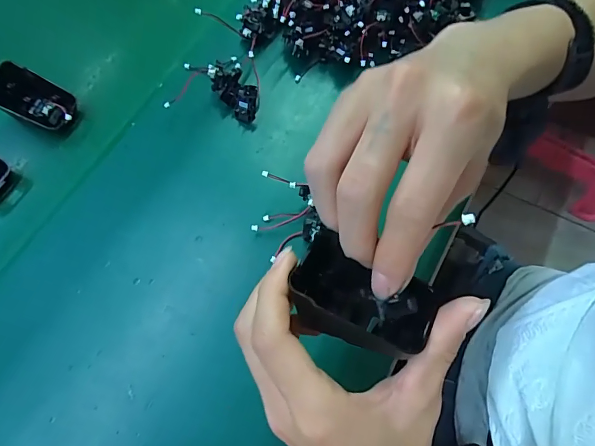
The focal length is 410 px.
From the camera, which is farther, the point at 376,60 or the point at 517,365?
the point at 376,60

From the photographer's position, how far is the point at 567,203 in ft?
3.590

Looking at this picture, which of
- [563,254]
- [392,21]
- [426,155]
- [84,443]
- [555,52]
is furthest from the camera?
[563,254]

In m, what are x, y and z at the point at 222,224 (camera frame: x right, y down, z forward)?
(-0.064, 0.001, 0.347)

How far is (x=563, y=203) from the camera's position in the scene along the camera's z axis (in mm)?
1099

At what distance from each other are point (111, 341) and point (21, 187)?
0.595 feet

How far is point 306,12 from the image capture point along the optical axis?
39.0 cm

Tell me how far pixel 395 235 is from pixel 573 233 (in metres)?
1.159

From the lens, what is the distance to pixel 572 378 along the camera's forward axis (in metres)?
0.301

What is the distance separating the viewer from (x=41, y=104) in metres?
0.386

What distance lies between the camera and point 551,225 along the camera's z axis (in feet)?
3.630

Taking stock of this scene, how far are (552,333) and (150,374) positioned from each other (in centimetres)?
32.4

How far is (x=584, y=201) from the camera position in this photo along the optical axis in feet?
3.518

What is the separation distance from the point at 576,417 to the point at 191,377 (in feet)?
0.914

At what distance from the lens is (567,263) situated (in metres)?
1.071

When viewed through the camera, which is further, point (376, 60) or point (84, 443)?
point (376, 60)

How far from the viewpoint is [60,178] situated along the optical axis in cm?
38.5

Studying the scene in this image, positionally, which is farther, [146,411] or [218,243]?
[218,243]

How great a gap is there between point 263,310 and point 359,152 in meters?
0.083

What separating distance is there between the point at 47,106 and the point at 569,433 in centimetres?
51.0

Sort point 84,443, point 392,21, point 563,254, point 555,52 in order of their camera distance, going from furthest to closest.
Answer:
point 563,254 > point 392,21 > point 84,443 > point 555,52

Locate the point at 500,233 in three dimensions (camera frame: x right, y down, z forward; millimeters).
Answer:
(541, 28, 1096)

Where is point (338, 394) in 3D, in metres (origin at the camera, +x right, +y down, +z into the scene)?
(0.018, 0.075, 0.181)
